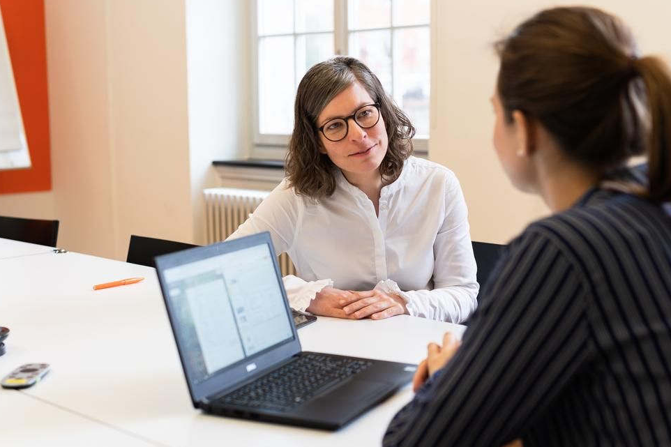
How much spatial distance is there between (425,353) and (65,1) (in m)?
4.44

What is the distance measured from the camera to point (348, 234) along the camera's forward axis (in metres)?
2.46

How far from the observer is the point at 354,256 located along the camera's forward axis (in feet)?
8.06

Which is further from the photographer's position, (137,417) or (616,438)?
(137,417)

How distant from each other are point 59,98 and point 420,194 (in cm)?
387

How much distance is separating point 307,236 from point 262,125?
2.67 m

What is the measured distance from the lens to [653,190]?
107 centimetres

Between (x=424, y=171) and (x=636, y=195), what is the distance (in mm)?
1421

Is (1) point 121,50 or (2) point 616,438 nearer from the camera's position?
(2) point 616,438

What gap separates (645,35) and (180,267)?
2.25 metres

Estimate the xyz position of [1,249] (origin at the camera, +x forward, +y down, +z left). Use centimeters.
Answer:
(320, 9, 115)

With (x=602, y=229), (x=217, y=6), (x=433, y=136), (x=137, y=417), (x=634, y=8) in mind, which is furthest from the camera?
(x=217, y=6)

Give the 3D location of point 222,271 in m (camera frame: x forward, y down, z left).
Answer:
(1.58, 0.08, 0.19)

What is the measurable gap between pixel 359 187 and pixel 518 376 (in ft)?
4.76

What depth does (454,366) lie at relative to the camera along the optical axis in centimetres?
112

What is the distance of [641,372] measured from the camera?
3.35 feet

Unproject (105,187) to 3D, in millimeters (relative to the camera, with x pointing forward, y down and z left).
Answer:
(5547, -218, 1378)

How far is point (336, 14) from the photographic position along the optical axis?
4.58 meters

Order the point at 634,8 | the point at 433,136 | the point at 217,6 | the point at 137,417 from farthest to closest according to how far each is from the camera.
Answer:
the point at 217,6
the point at 433,136
the point at 634,8
the point at 137,417

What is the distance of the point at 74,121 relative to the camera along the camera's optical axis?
18.6 ft

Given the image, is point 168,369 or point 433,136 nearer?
point 168,369

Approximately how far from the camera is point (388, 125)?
8.08 ft

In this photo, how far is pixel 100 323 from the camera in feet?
7.09
